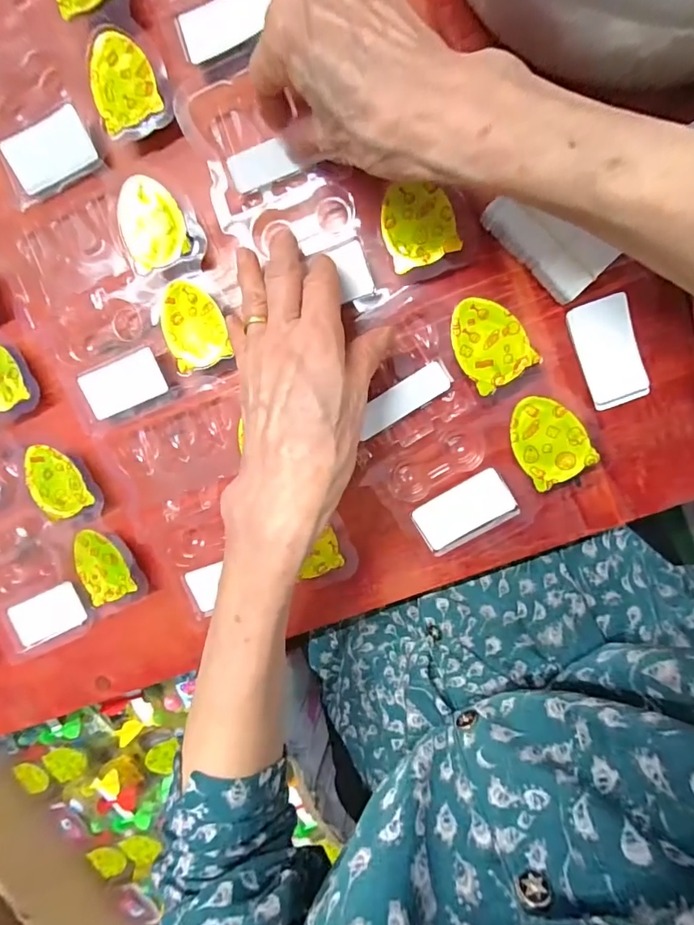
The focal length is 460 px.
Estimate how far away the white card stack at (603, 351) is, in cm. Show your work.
Edge pixels: (592, 301), (626, 403)
True span ≈ 6.2 cm
Span in pixels = √((626 - 592)² + (403 - 301)²) = 108 px
Depth = focal length × true span / span in pixels = 460 × 6.2 / 108 = 26.4 cm
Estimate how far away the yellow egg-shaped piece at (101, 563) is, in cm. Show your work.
Edge pixels: (85, 529), (118, 601)
True span ≈ 5.5 cm
Span in pixels = √((118 - 85)² + (601 - 529)²) = 79 px
Depth = focal length × true span / span in pixels = 460 × 5.5 / 79 = 32.0 cm
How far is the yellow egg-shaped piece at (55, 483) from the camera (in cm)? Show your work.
Edge pixels: (35, 444), (72, 518)
True span ≈ 5.6 cm
Span in pixels = √((72 - 35)² + (518 - 444)²) = 83 px
Depth = focal length × true span / span in pixels = 460 × 5.6 / 83 = 31.0 cm
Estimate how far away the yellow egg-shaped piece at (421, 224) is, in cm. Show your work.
Edge pixels: (396, 183), (426, 267)
True span ≈ 5.0 cm
Span in pixels = √((426 - 396)² + (267 - 183)²) = 89 px
Depth = focal length × true span / span in pixels = 460 × 5.0 / 89 = 25.8 cm
